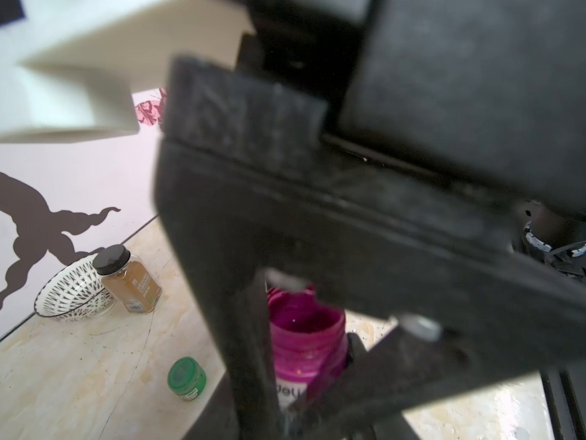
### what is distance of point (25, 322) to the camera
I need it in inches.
Its depth is about 16.7 inches.

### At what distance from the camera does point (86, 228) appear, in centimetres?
It's roughly 51.4 centimetres from the lens.

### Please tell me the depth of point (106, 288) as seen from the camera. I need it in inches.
Maybe 14.1 inches.

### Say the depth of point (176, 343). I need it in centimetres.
Point (176, 343) sits about 35.6 centimetres away.

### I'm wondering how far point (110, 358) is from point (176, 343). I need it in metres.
Just about 0.094 metres.

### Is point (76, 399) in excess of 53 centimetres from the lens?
No.

